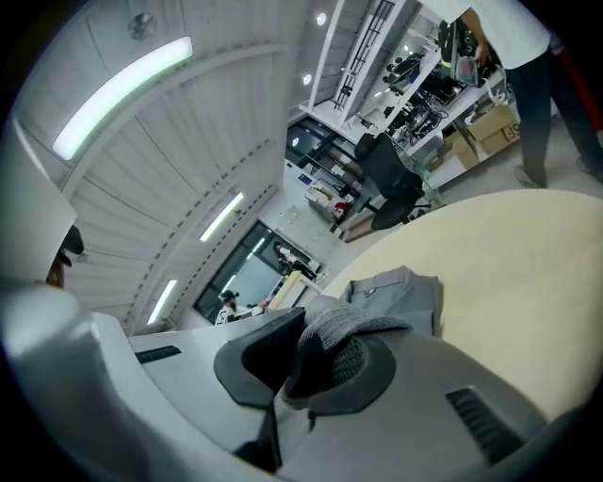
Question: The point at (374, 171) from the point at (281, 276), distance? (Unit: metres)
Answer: Approximately 3.83 metres

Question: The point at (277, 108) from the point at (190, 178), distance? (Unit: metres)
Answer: Approximately 1.87 metres

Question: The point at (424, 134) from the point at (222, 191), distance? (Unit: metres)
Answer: Approximately 2.96 metres

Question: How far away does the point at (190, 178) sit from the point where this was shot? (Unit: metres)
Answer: Approximately 1.68 metres

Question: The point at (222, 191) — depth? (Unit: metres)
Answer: Approximately 2.29 metres

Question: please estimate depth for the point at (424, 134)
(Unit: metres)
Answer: Approximately 0.89 metres

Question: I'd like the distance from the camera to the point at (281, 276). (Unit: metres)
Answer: Approximately 4.32 metres

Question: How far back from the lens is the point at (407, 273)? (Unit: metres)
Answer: Approximately 0.25 metres

